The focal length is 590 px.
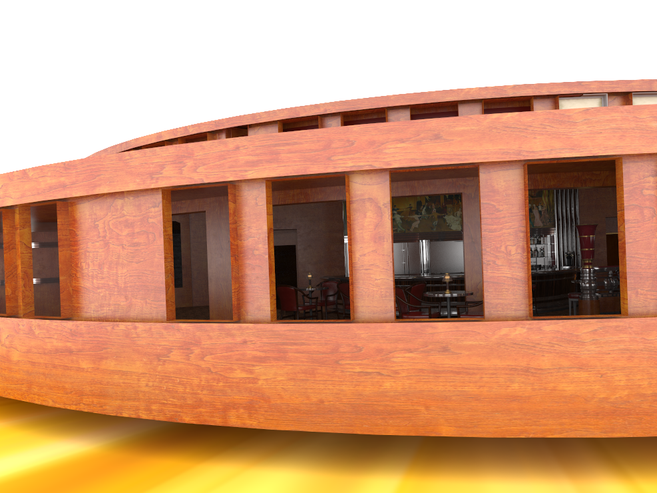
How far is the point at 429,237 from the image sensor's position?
57.4 feet

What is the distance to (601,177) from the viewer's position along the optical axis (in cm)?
794

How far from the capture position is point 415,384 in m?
5.53

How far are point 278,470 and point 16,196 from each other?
4.84m

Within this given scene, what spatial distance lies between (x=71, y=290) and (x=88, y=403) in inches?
56.0

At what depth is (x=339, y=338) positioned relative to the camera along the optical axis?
18.7ft

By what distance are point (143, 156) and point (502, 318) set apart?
163 inches

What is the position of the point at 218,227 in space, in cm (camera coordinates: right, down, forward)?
(-174, -30, 934)

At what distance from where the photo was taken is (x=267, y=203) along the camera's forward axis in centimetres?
603

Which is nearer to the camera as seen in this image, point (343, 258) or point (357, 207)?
point (357, 207)

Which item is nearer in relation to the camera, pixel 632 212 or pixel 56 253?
pixel 632 212

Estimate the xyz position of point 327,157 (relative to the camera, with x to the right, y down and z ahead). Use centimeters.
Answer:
(-1, -86, 574)

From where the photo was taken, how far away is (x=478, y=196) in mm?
8046

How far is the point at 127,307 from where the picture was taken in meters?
6.87

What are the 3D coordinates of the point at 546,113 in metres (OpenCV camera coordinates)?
(1.98, -1.20, 5.36)

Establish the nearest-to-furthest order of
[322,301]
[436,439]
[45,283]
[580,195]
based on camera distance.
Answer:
[436,439] → [322,301] → [45,283] → [580,195]

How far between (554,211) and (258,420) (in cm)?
1396

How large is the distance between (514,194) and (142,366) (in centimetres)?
432

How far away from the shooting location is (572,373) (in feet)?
17.4

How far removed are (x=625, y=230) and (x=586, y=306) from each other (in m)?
5.13

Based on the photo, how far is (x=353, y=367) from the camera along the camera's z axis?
567 cm

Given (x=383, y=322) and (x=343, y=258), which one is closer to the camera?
(x=383, y=322)

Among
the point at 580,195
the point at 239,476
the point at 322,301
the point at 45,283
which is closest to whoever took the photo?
the point at 239,476
